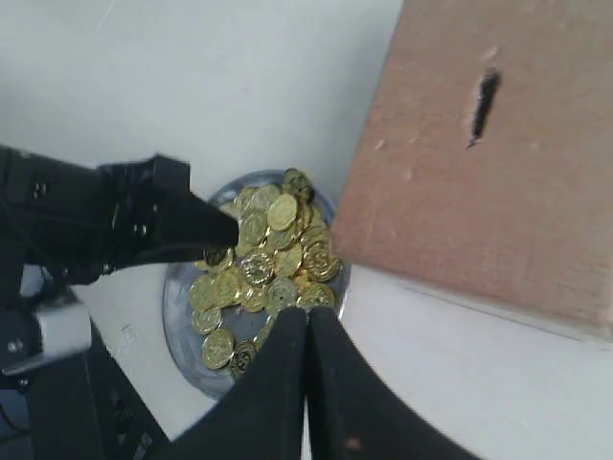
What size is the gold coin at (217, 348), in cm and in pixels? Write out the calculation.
True size: about 3.3 cm
Edge pixels: (217, 329), (217, 368)
Apparent size = 368 - 329 = 39 px
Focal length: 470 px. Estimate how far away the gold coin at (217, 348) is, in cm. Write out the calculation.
Distance = focal length * true size / apparent size = 470 * 3.3 / 39 = 39.8 cm
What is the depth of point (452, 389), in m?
0.305
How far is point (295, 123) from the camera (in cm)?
46.9
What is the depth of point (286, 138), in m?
0.467
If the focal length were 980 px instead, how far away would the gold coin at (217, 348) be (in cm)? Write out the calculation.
Distance = focal length * true size / apparent size = 980 * 3.3 / 39 = 82.9 cm
